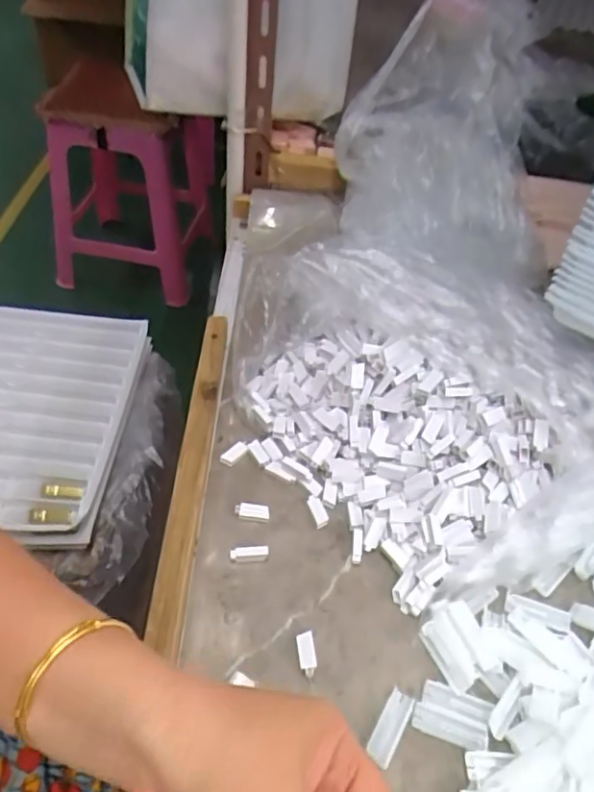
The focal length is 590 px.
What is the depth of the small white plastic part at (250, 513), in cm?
42.4
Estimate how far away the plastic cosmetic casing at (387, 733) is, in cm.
33.4
